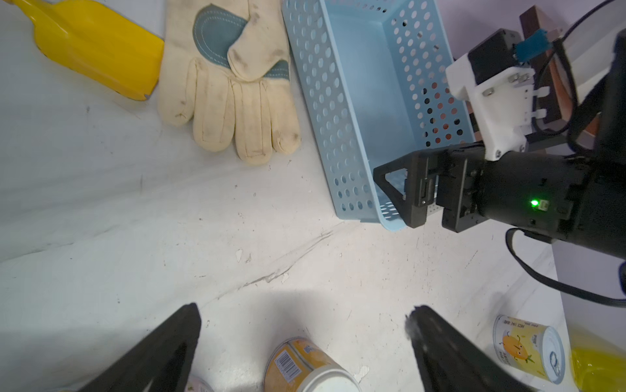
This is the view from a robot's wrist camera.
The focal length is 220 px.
Question: Still short of the light-blue basket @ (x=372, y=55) after the jaws advance 90 centimetres straight ahead?
Answer: Nope.

Question: In this wrist-cam shot, is the light-blue basket on the left or the right side of the fingers?
Answer: Right.

Question: How far are the gripper fingertips from the yellow trowel?
Answer: Around 27.9 centimetres.

Question: Vertical misalignment, gripper frame, to the light-blue basket: how much and which way?
Answer: 11.5 centimetres up.

